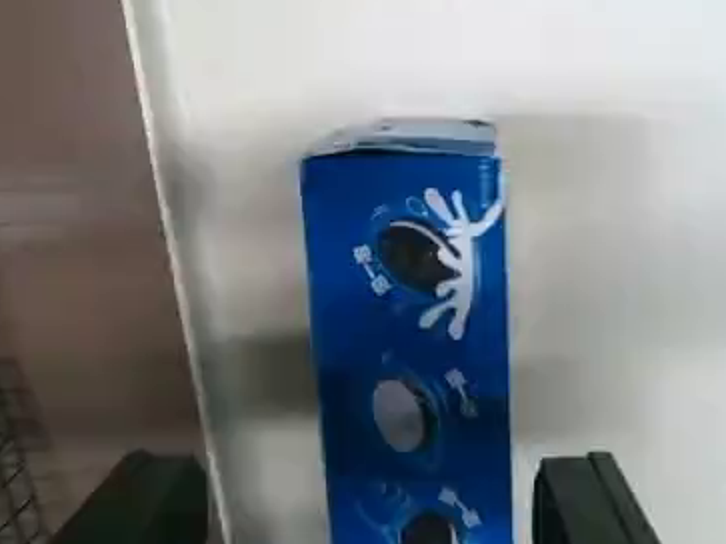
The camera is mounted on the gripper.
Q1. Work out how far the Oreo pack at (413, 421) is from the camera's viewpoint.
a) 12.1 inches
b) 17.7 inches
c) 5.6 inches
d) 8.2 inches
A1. d

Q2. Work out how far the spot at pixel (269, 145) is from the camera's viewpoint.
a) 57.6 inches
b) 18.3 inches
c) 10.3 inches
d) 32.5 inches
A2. c

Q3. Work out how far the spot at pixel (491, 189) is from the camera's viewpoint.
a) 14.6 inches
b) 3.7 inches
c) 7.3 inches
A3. c

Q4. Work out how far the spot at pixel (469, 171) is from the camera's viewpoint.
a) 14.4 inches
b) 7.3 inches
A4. b

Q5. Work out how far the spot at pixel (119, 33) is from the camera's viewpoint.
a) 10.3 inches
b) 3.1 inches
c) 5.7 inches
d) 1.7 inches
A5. a

